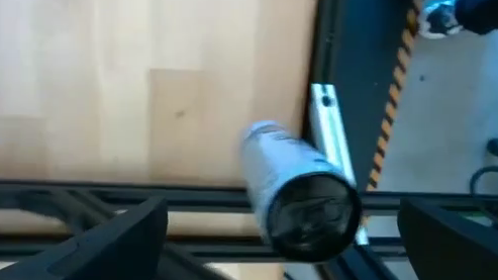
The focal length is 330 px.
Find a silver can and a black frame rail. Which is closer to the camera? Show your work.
Silver can: pixel (300, 190), depth ≈ 17.1 cm
Black frame rail: pixel (125, 193), depth ≈ 30.3 cm
Comparison: 17.1 < 30.3
Closer: silver can
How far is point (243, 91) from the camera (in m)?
0.308
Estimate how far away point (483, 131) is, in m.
1.272
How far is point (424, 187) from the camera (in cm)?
130.8
